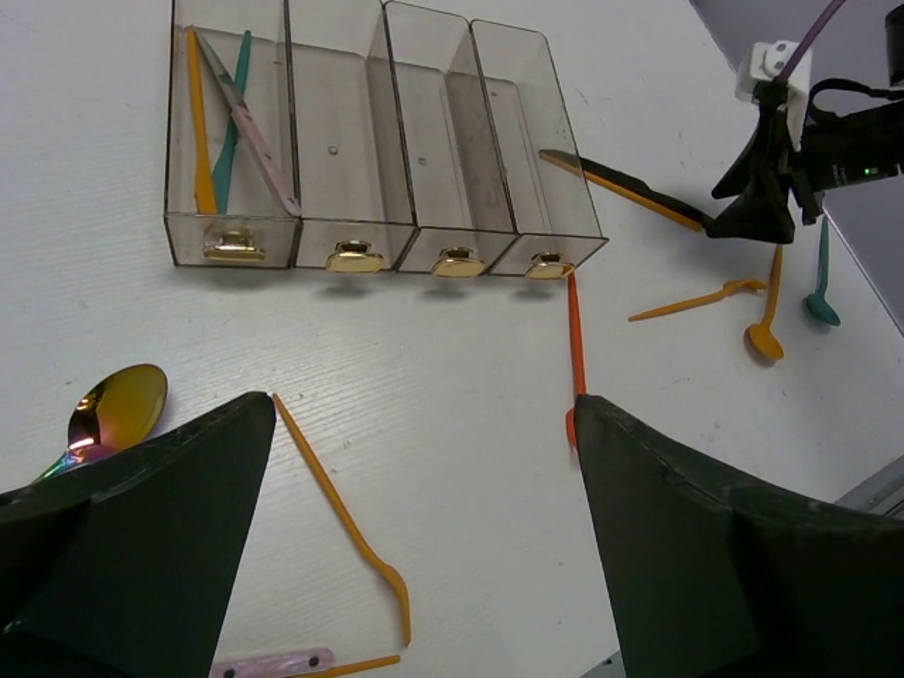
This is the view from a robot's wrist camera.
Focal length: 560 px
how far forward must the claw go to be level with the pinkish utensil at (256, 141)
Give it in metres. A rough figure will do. 0.26
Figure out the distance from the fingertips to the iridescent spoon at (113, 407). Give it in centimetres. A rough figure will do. 25
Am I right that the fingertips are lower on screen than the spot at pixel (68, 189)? yes
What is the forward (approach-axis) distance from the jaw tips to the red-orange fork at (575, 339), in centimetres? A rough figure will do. 22
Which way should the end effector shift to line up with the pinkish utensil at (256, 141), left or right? left
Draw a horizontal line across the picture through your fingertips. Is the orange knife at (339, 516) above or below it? below
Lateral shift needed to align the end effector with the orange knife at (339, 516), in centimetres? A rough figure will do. 6 left
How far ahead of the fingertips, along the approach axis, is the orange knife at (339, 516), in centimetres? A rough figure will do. 6
